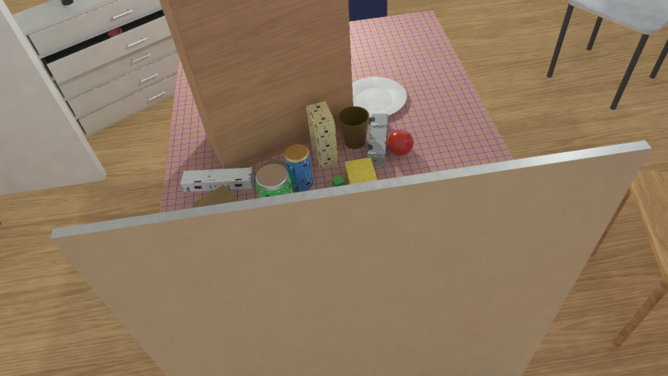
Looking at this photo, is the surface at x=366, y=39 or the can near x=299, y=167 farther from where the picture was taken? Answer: The surface at x=366, y=39
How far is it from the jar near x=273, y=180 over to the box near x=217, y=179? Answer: About 0.20 m
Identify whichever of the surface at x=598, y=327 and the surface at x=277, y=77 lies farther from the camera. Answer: The surface at x=598, y=327
